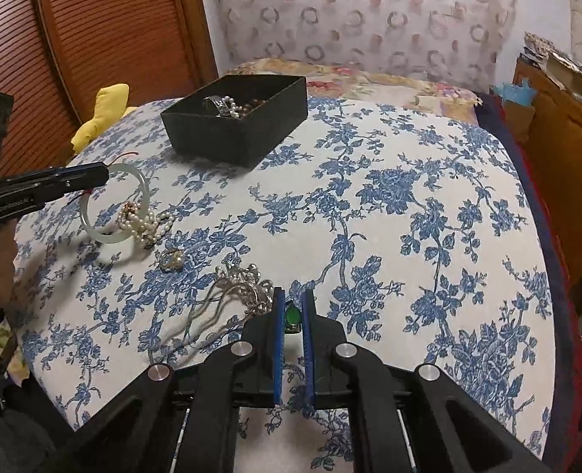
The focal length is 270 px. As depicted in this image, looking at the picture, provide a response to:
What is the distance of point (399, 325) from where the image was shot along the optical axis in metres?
0.150

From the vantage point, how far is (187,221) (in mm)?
224

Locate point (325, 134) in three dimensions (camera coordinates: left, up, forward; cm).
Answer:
(-4.0, 11.7, 29.0)

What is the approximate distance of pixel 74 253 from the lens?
216 mm

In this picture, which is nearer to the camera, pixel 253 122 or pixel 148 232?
pixel 148 232

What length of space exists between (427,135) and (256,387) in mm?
321

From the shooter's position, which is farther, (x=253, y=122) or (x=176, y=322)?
(x=253, y=122)

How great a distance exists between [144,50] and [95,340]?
121.9 centimetres

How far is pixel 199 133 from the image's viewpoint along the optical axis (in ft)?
0.836

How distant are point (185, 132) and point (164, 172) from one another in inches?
2.07

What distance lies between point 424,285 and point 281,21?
2234 mm

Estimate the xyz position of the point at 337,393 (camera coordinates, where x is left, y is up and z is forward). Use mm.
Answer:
(-13, -45, 66)

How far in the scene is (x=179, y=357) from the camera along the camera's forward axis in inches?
5.86

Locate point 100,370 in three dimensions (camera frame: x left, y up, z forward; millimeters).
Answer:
(140, -100, 140)

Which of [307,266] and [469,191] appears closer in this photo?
[307,266]

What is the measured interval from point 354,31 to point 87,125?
1.867 meters

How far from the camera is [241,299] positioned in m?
0.173

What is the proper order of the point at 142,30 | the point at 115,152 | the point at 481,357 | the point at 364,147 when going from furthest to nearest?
the point at 142,30, the point at 115,152, the point at 364,147, the point at 481,357

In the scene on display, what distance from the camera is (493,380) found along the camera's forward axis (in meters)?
0.113

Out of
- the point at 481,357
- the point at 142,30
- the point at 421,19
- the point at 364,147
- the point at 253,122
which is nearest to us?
the point at 481,357

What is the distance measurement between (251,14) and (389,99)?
154.7 centimetres

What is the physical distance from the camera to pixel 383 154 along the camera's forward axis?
0.258m

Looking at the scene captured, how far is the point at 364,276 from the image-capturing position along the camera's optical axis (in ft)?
0.572
